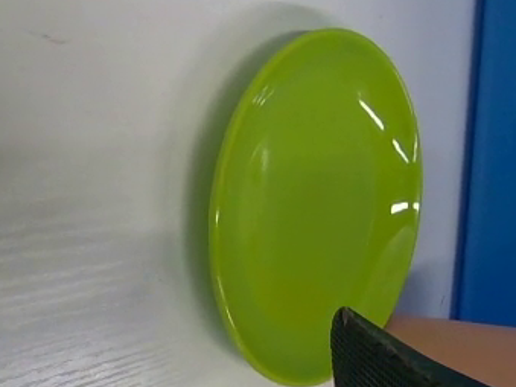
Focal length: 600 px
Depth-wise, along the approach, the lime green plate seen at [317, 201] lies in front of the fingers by 10.1cm.
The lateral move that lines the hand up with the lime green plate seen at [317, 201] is 6.5cm to the right.
